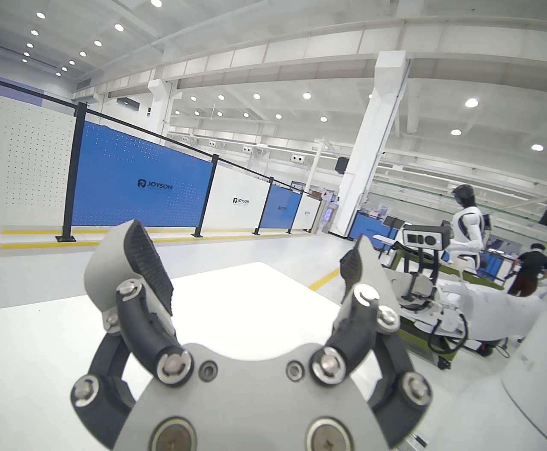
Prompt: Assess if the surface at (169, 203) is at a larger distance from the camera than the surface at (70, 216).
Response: Yes.

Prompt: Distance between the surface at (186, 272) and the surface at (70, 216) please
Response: 1.11 m.

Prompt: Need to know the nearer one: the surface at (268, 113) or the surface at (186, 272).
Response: The surface at (186, 272).

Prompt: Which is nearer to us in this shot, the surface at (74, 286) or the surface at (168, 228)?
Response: The surface at (74, 286).

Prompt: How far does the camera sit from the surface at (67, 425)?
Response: 0.22 m.

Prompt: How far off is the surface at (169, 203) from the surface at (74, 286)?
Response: 1.35 m.

